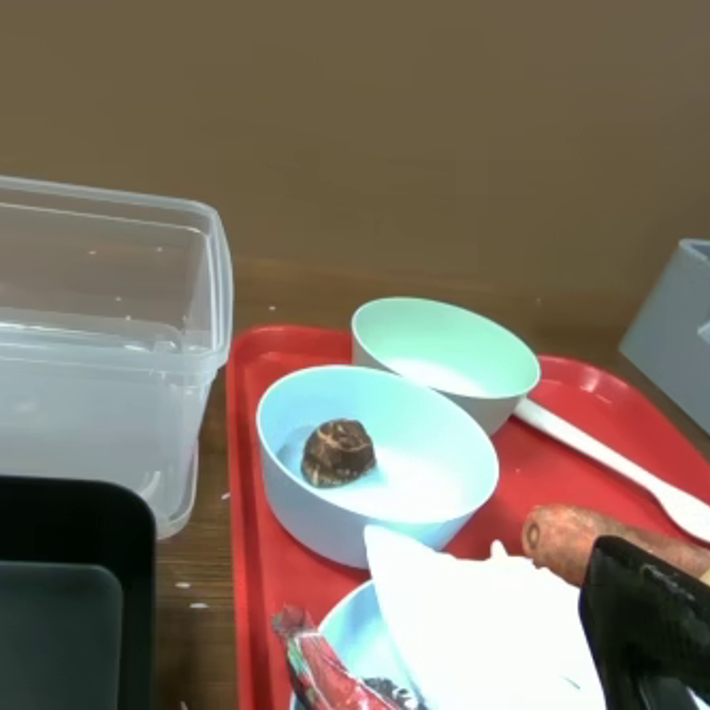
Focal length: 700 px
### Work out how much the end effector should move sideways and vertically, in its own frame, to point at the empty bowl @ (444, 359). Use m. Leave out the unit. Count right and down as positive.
0.130, 0.156

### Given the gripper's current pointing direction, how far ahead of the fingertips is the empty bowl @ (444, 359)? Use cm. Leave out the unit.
34.7

